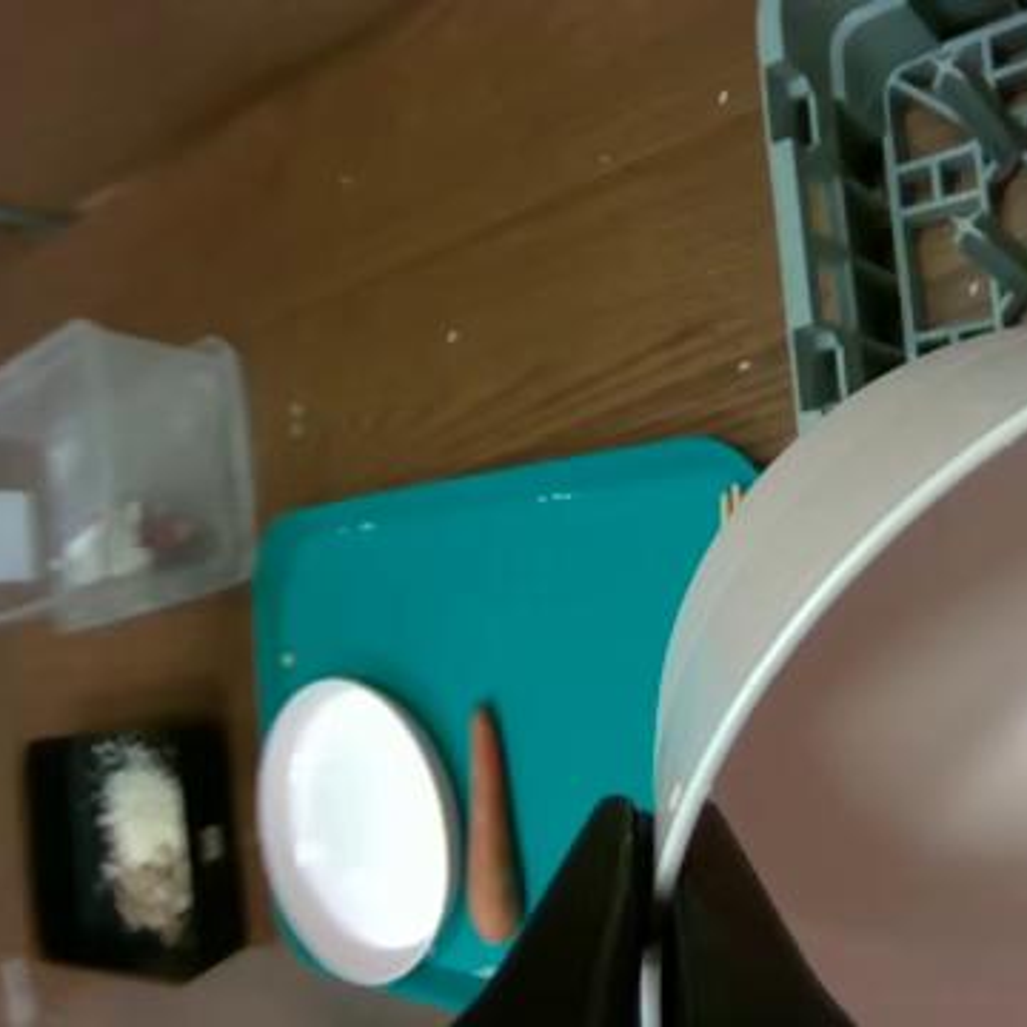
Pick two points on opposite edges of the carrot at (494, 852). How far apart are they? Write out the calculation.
True size ≈ 11.7 cm
Opposite edges: (494, 723), (494, 942)
Size in the image = 942 - 723 = 219 px
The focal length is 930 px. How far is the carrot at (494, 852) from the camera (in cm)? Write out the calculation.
Depth = focal length * true size / size in the image = 930 * 11.7 / 219 = 49.7 cm
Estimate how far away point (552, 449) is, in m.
0.516
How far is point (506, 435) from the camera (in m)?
0.537
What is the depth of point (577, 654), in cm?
49.7
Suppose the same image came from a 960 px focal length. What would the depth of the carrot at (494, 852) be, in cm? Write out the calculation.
Depth = focal length * true size / size in the image = 960 * 11.7 / 219 = 51.3 cm
